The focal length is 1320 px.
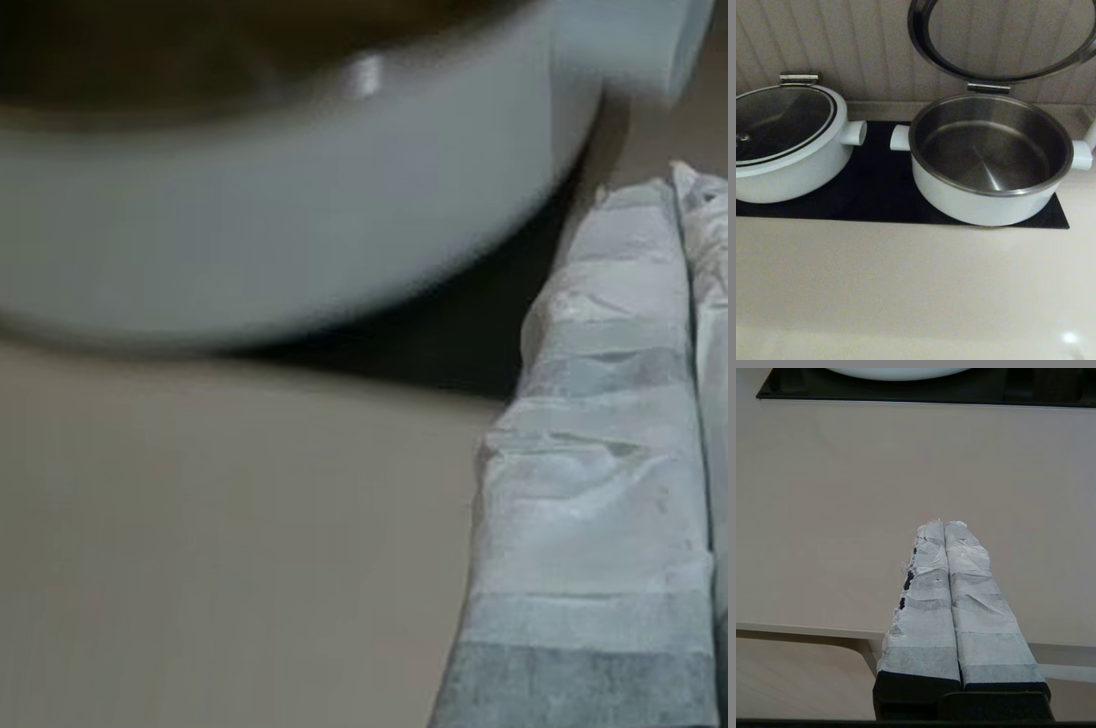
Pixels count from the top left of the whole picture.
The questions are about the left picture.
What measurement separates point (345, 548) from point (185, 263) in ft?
0.37

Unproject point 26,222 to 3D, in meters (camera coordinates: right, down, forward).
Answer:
(-0.111, -0.048, 0.461)

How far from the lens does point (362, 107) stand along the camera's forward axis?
42.9cm

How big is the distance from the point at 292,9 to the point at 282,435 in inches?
8.78

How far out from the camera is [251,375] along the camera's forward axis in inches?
19.03

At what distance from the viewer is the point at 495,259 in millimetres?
499

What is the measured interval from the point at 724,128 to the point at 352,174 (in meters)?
0.17

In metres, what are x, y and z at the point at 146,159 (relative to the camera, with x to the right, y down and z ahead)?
(-0.068, -0.066, 0.434)

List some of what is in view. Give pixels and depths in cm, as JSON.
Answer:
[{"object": "pot", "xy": [222, 220], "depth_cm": 45.2}]

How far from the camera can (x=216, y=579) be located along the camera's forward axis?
0.43m

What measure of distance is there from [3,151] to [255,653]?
17.8 centimetres

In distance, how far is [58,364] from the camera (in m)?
0.50

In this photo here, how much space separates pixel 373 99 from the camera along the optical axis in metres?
0.43

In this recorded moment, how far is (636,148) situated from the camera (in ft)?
1.70

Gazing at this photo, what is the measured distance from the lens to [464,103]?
1.467 ft
